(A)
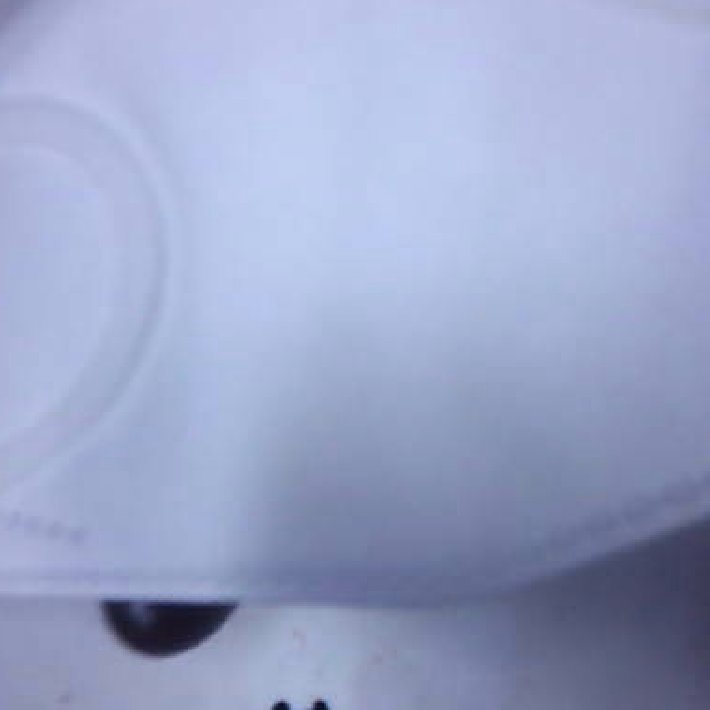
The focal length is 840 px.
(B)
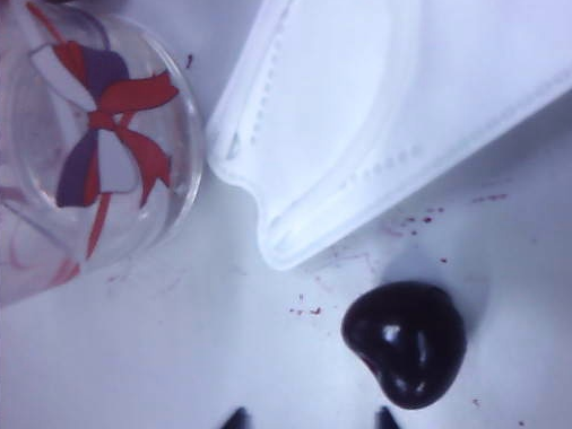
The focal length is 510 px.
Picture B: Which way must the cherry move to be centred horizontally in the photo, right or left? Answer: left
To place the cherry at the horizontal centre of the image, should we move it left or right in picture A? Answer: right
